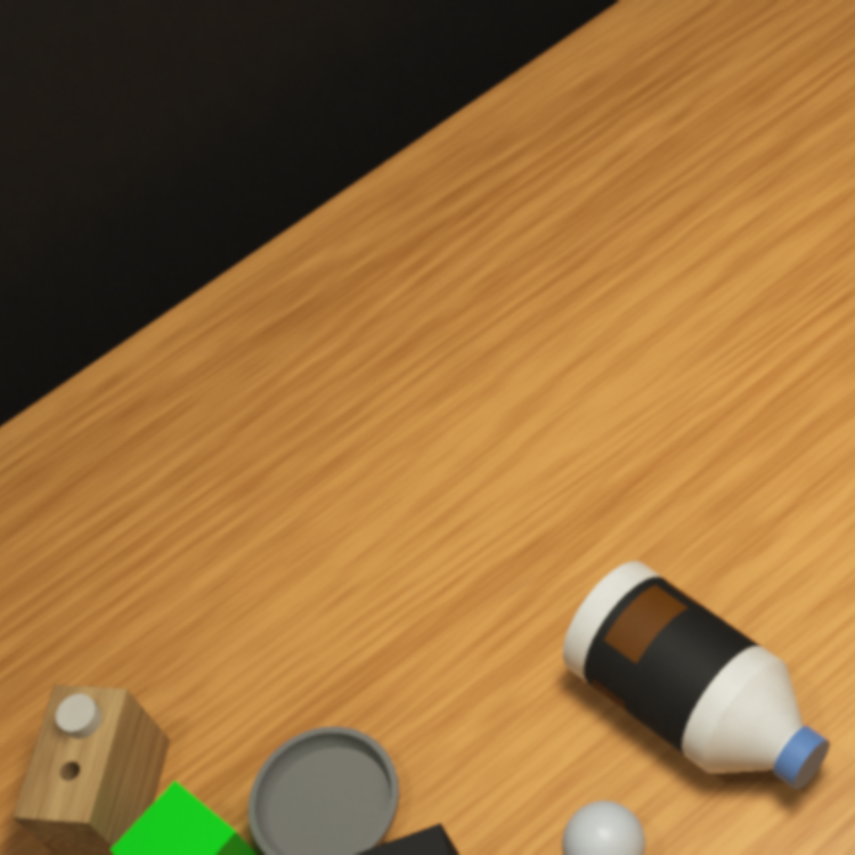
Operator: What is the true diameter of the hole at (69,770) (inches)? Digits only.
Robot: 0.4
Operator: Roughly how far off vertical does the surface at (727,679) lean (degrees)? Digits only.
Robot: 89
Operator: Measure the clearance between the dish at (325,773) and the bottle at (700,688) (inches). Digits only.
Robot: 4.2
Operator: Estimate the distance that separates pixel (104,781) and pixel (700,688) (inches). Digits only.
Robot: 12.3
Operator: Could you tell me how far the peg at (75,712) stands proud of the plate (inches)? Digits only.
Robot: 0.4
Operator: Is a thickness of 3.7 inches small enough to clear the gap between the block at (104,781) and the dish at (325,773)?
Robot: No.
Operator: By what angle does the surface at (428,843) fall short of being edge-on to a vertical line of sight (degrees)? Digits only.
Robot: 90
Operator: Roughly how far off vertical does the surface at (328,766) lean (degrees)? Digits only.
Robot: 90
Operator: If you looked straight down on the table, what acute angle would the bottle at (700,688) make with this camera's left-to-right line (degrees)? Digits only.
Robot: 44
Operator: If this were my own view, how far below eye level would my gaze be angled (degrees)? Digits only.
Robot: 54
